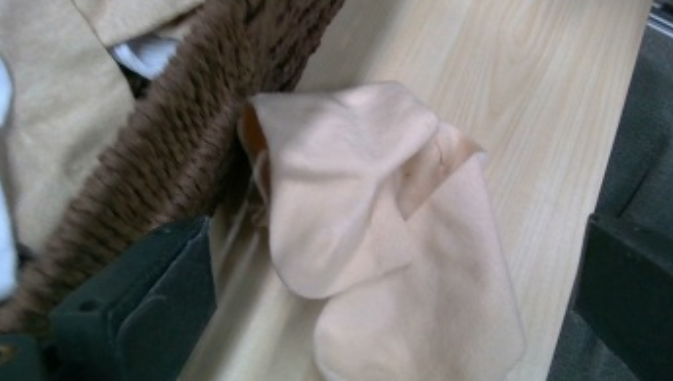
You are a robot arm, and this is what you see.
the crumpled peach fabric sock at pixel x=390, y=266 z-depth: 18.7 cm
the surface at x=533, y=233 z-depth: 21.3 cm
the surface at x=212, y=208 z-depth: 18.4 cm
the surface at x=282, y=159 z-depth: 16.3 cm
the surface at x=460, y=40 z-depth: 23.9 cm
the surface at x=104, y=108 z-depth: 18.8 cm
